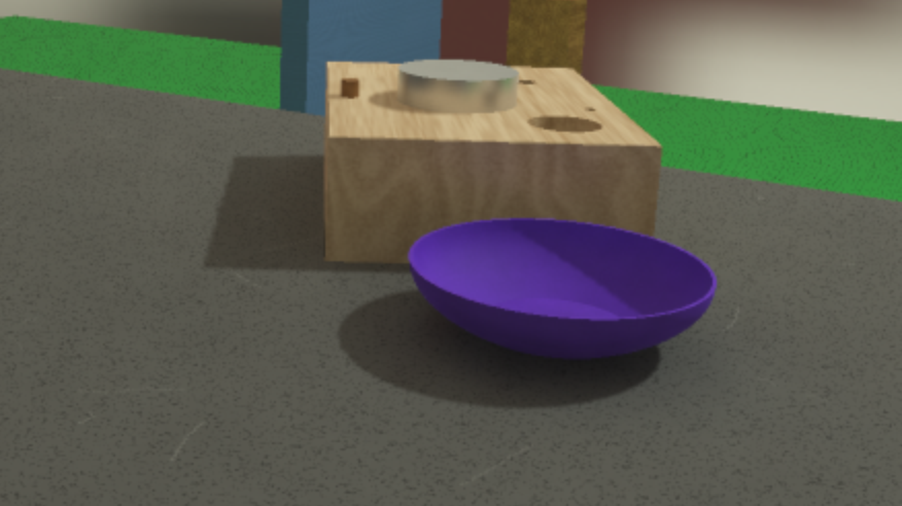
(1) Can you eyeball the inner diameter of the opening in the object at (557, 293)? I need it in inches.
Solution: 3.5
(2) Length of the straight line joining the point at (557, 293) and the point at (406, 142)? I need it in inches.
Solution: 2.9
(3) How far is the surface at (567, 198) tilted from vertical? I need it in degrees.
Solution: 0
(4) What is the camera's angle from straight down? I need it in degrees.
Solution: 72
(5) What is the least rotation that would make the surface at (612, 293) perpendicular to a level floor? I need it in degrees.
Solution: 61
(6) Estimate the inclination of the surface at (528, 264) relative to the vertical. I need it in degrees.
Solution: 53
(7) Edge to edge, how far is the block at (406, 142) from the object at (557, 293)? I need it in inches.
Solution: 0.6
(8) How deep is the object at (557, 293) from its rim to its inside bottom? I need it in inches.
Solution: 0.8
